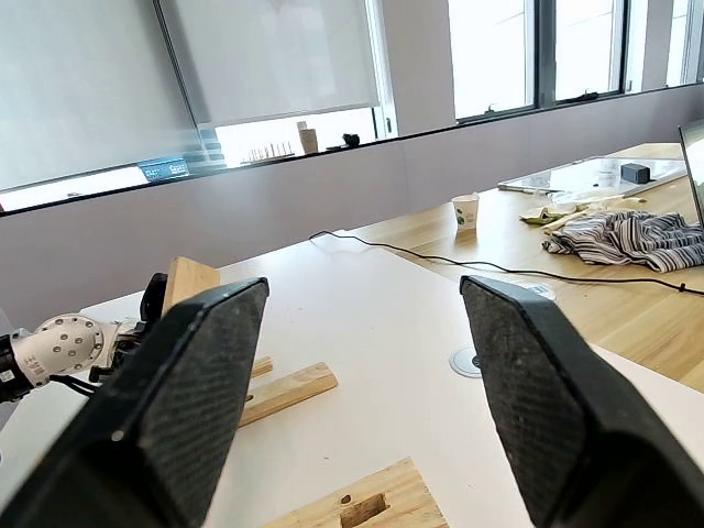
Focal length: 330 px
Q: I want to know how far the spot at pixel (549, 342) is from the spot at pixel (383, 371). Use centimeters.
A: Around 39.8 cm
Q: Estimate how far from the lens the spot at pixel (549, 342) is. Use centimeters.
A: Around 6.1 cm
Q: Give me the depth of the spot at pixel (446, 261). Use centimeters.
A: Around 77.8 cm
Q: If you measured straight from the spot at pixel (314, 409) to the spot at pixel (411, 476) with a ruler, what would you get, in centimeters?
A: Around 15.9 cm
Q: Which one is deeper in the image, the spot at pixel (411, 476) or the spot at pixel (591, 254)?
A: The spot at pixel (591, 254)
